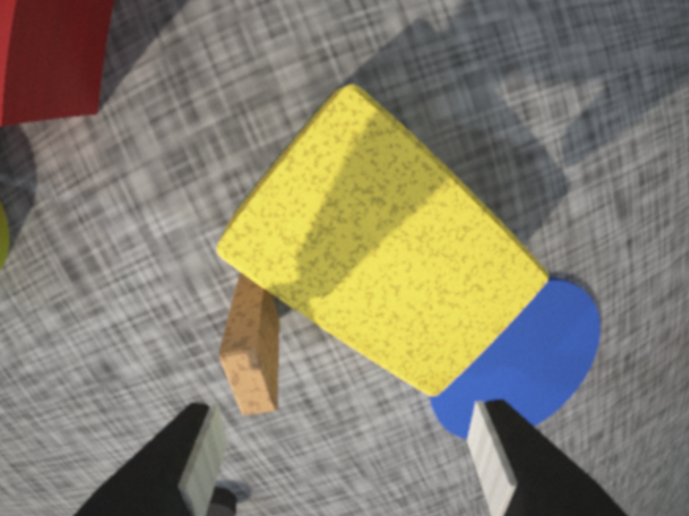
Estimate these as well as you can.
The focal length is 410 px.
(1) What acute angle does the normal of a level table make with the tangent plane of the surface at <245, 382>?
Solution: 90 degrees
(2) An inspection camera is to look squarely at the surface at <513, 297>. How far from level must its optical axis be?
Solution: 90 degrees
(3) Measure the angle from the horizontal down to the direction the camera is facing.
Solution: 68 degrees
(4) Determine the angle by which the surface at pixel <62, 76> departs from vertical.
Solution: 0 degrees
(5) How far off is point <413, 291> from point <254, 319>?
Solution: 49 millimeters
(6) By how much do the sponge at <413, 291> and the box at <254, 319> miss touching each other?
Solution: 8 millimeters
